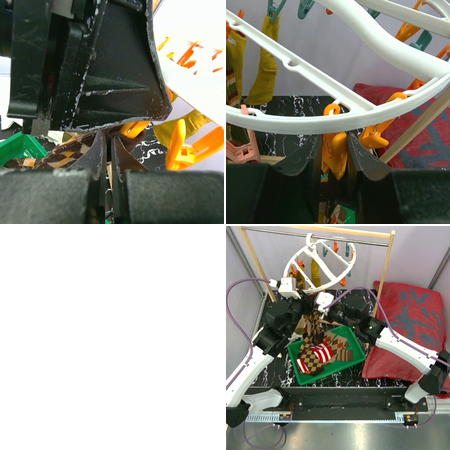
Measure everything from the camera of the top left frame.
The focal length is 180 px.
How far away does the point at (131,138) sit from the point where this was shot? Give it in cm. 14.9 cm
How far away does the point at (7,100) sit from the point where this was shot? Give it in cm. 48.2 cm
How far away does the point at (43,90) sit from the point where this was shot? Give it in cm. 8.3 cm
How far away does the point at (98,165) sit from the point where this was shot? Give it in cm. 8.4 cm
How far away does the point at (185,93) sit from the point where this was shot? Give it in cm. 11.6 cm
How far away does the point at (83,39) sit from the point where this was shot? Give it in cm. 6.6 cm
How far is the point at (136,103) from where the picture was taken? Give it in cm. 11.6 cm
